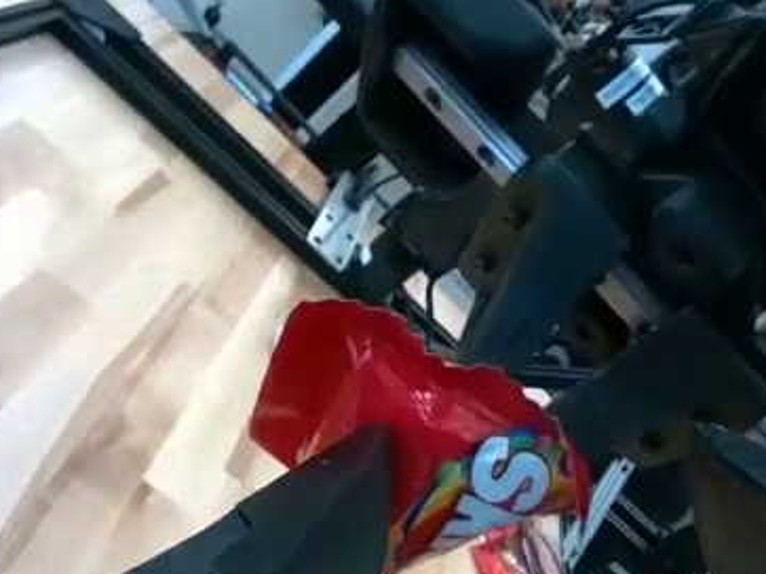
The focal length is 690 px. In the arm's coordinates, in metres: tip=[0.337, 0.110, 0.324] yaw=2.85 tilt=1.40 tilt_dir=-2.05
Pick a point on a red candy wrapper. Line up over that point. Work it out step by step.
Red candy wrapper: pixel (490, 467)
Going straight down, the gripper lands at: (507, 476)
Offset right in the picture ≈ -0.002 m
Offset up in the picture ≈ 0.000 m
Picture right, in the arm's axes = (cos(yaw), sin(yaw)) = (cos(2.85), sin(2.85)) = (-0.958, 0.287)
Picture up, in the arm's axes = (-sin(yaw), cos(yaw)) = (-0.287, -0.958)
Move = offset right × picture right + offset up × picture up = -0.002 × (-0.958, 0.287) + 0.000 × (-0.287, -0.958) = (0.002, -0.001) m
Target = tip + move = (0.337, 0.110) + (0.002, -0.001) = (0.339, 0.109) m
Distance to move = √(0.002² + (-0.001)²) = 0.002 m
Lined up already (within 0.02 m)? 0.002 < 0.02, so yes
